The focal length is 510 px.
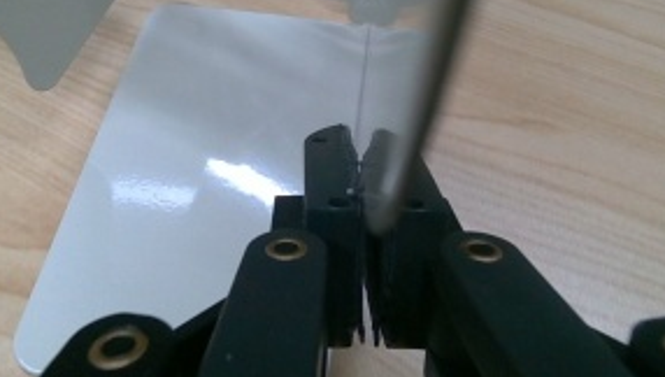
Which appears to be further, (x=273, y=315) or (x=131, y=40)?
(x=131, y=40)

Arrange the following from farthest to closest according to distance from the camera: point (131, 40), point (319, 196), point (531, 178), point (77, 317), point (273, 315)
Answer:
point (131, 40)
point (531, 178)
point (77, 317)
point (319, 196)
point (273, 315)

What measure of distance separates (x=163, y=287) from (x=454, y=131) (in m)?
0.105

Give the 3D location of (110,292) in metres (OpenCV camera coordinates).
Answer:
(-0.064, 0.030, 0.145)

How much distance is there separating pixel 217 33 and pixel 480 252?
0.484 ft

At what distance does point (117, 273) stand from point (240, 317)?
10.2 cm

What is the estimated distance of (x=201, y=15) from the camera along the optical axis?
193 mm

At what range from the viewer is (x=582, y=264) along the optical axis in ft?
0.496

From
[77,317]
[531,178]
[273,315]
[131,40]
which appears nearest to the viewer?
[273,315]

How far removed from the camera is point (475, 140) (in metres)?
0.169

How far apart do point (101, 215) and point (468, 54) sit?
0.139m

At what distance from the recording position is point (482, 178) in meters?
0.163

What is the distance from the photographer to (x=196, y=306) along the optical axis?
13.7 centimetres

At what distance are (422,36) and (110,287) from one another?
0.446ft

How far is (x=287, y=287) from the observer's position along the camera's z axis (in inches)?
2.62

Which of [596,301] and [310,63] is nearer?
[596,301]

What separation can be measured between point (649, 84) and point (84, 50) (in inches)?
8.17

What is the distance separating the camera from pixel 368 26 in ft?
0.621

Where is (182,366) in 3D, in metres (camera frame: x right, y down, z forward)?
(-0.018, 0.022, 0.063)

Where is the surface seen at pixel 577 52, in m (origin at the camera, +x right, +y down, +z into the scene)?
(0.091, -0.051, 0.187)

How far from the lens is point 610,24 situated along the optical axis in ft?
0.635

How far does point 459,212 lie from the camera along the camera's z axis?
157 mm

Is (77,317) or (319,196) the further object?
(77,317)
